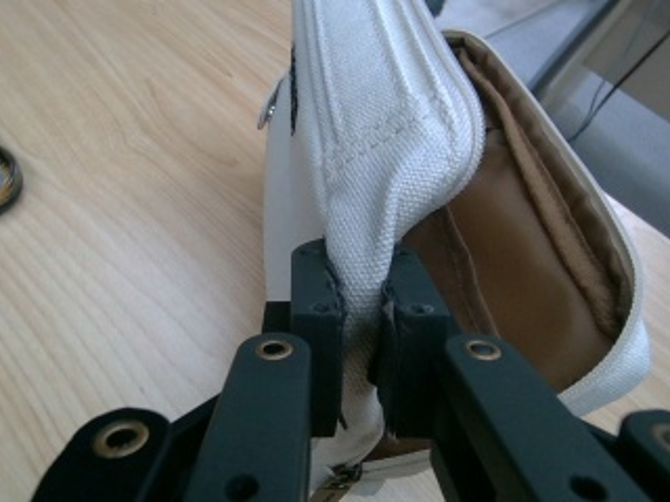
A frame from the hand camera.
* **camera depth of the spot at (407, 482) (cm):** 21.1
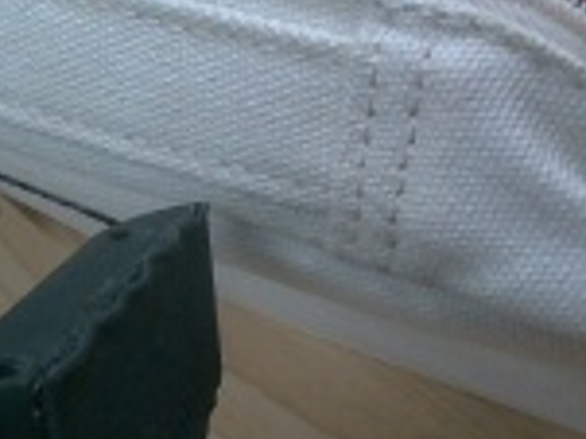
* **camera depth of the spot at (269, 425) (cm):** 18.4
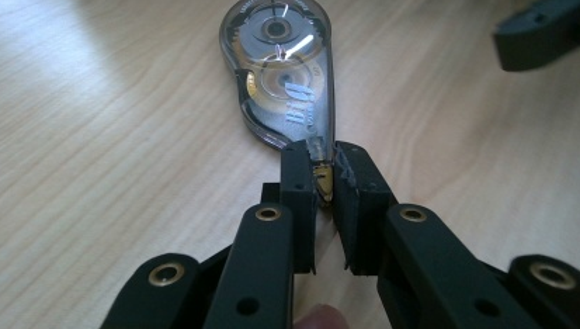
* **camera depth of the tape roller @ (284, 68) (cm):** 11.4
